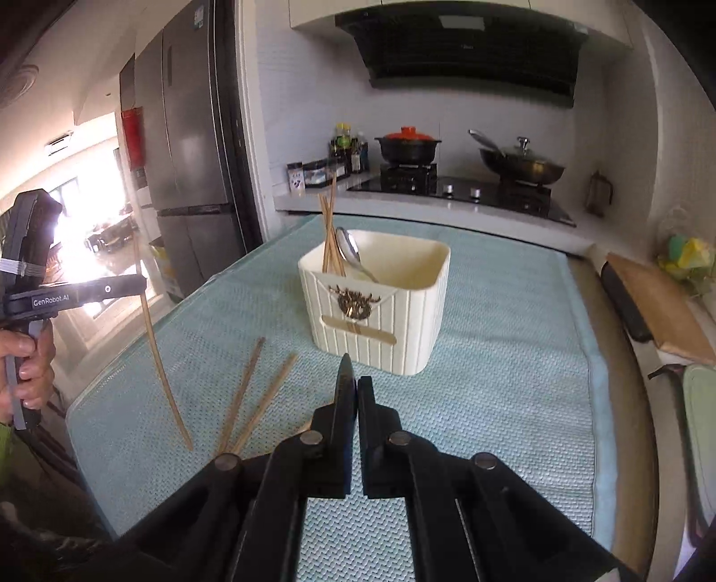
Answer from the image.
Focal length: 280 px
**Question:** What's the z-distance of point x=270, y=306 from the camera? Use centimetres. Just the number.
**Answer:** 46.8

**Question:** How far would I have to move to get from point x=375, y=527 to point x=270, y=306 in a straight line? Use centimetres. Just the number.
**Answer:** 38.1

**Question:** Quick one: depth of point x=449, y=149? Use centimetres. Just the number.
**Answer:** 103.8

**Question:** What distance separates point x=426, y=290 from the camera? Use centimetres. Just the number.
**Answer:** 25.3

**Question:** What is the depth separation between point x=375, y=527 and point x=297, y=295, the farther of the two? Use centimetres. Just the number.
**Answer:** 30.3

